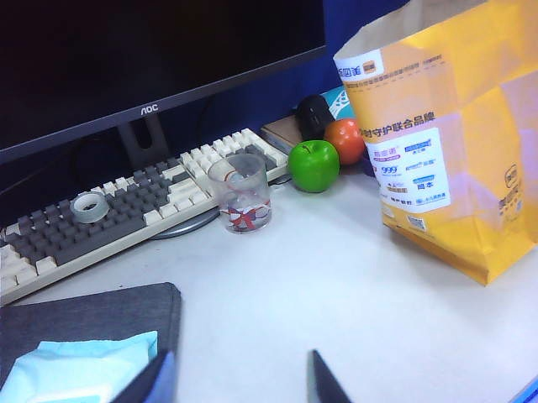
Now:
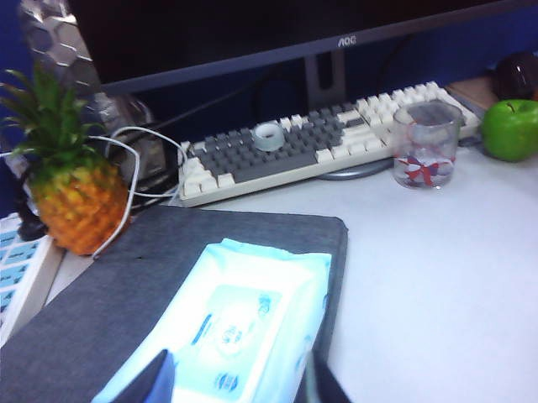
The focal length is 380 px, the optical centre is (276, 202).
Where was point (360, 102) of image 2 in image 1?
[183, 156]
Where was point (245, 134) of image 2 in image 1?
[65, 208]
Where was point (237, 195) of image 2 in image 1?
[62, 277]
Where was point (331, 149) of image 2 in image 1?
[159, 209]
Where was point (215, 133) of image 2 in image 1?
[30, 211]
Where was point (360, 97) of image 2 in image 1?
[183, 151]
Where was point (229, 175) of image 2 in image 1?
[50, 258]
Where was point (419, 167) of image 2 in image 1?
[239, 215]
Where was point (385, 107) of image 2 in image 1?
[207, 158]
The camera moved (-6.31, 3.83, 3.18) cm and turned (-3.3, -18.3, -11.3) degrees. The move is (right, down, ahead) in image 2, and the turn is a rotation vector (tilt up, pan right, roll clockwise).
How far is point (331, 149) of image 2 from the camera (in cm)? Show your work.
In image 1: (159, 209)
Lens distortion: small
Without the rotation = (159, 209) rotated by (3.3, 18.3, 11.3) degrees = (286, 177)
Disparity in x = 286 - 331 = -45 px
Pixels from centre = 286 - 276 = 10 px
Depth = (focal length * move right - pixels from centre * move ahead) / disparity = (380 * (-6.31) - 10 * 3.18) / (-45) = (-2397.8 - 31.8) / (-45) = -2429.6 / (-45) = 54.0 cm
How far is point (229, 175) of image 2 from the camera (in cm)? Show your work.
In image 1: (50, 258)
Lens distortion: small
Without the rotation = (50, 258) rotated by (3.3, 18.3, 11.3) degrees = (189, 202)
Disparity in x = 189 - 229 = -40 px
Pixels from centre = 189 - 276 = -87 px
Depth = (focal length * move right - pixels from centre * move ahead) / disparity = (380 * (-6.31) - (-87) * 3.18) / (-40) = (-2397.8 - (-276.66)) / (-40) = -2121.14 / (-40) = 53.0 cm
